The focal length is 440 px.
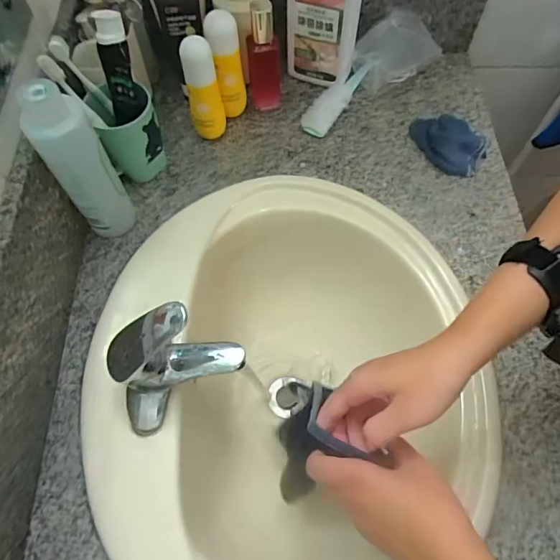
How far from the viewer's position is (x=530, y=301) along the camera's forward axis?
32.6 centimetres

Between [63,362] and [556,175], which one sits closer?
[63,362]

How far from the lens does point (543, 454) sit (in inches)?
18.18

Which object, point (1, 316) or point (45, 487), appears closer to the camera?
point (1, 316)

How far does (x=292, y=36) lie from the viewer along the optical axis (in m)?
0.639

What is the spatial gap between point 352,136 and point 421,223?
174mm

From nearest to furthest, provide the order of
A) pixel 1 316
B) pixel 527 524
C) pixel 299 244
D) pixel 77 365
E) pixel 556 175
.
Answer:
pixel 1 316 < pixel 527 524 < pixel 77 365 < pixel 299 244 < pixel 556 175

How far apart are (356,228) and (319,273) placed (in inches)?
3.19

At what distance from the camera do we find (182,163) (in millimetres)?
633

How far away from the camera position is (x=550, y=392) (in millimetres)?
488

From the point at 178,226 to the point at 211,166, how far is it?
0.371ft

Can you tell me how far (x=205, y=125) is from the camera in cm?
61.3

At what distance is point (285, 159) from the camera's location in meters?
0.633

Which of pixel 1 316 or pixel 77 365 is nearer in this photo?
pixel 1 316

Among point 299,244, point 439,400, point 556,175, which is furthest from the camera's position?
point 556,175

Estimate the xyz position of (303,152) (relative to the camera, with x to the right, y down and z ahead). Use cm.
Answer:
(3.4, -18.6, 64.0)

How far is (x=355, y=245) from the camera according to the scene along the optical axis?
0.599m

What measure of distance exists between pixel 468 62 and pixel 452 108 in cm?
12.5

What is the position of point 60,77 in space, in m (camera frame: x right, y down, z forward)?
(-0.243, -0.224, 0.486)

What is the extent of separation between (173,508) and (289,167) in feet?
1.480

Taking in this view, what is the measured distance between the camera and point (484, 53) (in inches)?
28.85

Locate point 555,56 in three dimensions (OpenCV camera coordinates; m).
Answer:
(0.471, -0.383, 0.749)

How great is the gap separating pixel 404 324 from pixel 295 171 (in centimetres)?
26.8
